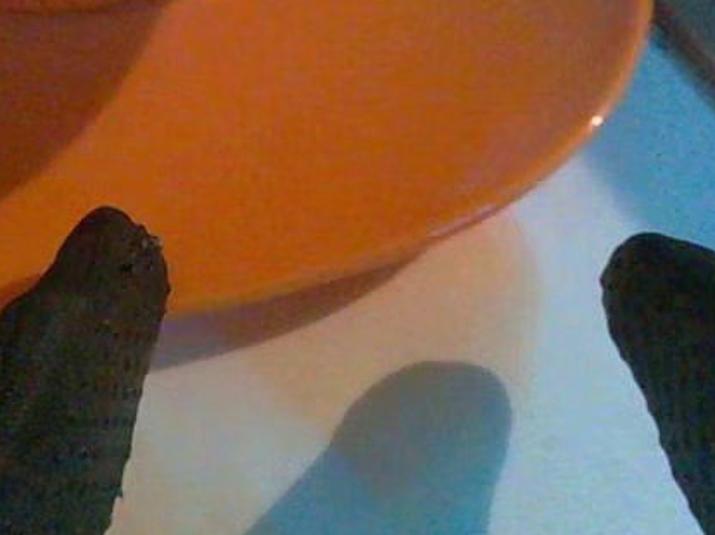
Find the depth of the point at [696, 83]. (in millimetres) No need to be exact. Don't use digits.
one hundred sixty-two millimetres
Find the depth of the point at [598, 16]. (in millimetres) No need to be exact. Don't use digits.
one hundred thirty-four millimetres
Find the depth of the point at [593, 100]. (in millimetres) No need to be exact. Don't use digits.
one hundred nineteen millimetres
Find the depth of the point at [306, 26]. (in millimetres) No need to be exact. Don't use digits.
one hundred forty-seven millimetres
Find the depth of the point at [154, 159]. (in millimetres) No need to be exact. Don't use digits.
one hundred twenty-four millimetres
